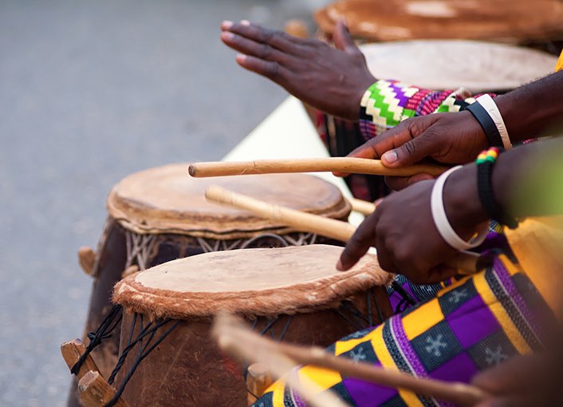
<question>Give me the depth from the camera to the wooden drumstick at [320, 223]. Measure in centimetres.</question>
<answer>134 centimetres</answer>
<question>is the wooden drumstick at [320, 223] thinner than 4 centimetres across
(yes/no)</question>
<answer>Yes</answer>
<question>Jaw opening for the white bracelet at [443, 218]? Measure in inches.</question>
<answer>3 inches</answer>
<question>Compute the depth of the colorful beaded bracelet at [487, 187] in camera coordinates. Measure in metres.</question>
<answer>1.17 metres</answer>
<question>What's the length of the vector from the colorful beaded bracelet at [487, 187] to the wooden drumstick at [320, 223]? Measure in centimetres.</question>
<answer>23 centimetres</answer>
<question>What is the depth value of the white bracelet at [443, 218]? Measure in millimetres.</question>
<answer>1186 millimetres</answer>
